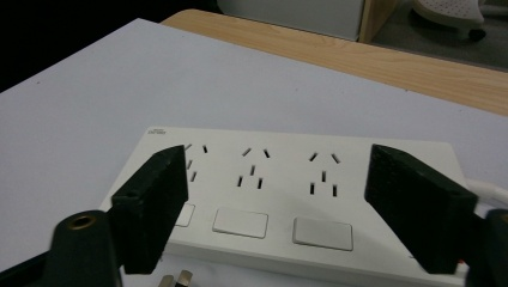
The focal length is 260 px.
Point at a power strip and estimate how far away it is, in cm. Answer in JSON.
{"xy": [277, 215], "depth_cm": 14.4}
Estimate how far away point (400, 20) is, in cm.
148.6
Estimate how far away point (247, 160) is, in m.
0.172
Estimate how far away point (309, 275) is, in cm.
13.7
